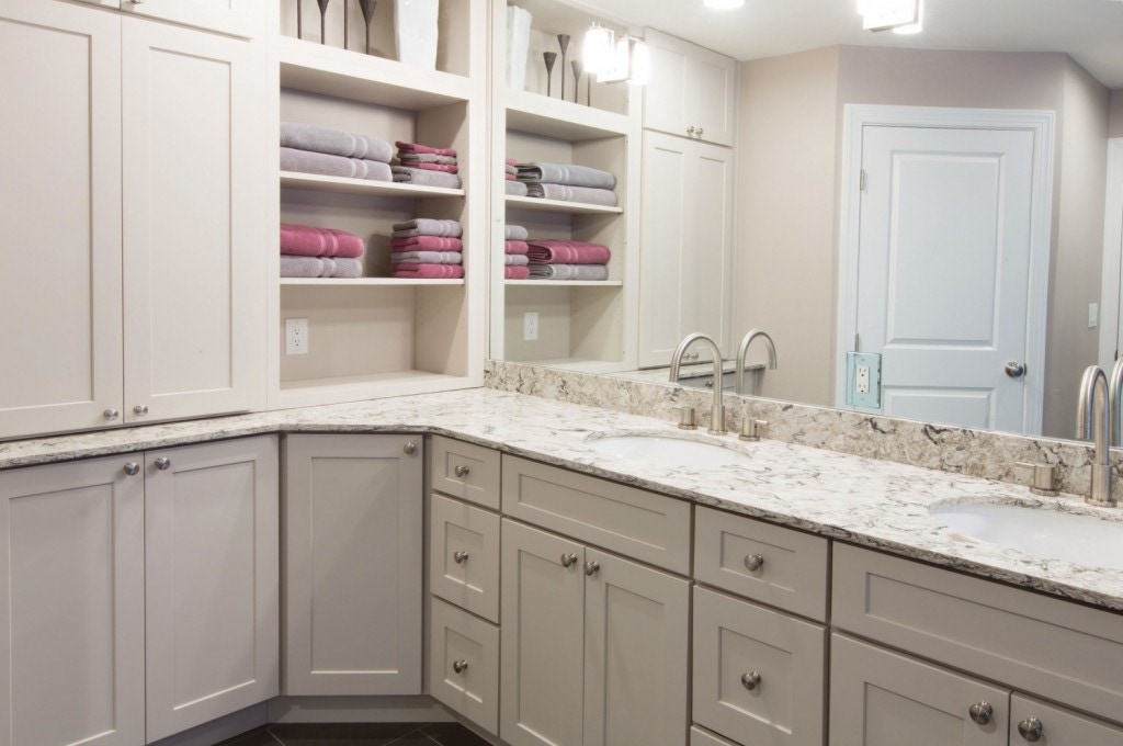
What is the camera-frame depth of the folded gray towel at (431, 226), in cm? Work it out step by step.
Edges: (392, 228), (462, 228)
True size across the view: about 22.3 cm
Apparent size = 462 - 392 = 70 px
Focal length: about 890 px
Depth = focal length * true size / apparent size = 890 * 22.3 / 70 = 283.5 cm
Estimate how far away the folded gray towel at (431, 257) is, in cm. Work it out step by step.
Edges: (391, 256), (462, 258)
True size across the view: about 22.8 cm
Apparent size = sqrt((462 - 391)^2 + (258 - 256)^2) = 71 px
Depth = focal length * true size / apparent size = 890 * 22.8 / 71 = 285.8 cm
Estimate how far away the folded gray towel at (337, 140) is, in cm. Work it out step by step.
Edges: (280, 133), (395, 152)
True size across the view: about 33.2 cm
Apparent size = sqrt((395 - 280)^2 + (152 - 133)^2) = 117 px
Depth = focal length * true size / apparent size = 890 * 33.2 / 117 = 252.5 cm
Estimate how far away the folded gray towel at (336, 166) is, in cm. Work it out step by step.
Edges: (280, 159), (392, 175)
True size across the view: about 32.3 cm
Apparent size = sqrt((392 - 280)^2 + (175 - 159)^2) = 113 px
Depth = focal length * true size / apparent size = 890 * 32.3 / 113 = 254.4 cm
